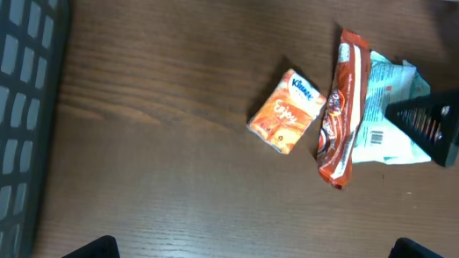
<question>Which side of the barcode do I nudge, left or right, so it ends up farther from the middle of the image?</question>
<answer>left</answer>
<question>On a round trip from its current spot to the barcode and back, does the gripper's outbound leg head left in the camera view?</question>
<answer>no</answer>
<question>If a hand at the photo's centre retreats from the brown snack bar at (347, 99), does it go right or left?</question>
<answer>left</answer>
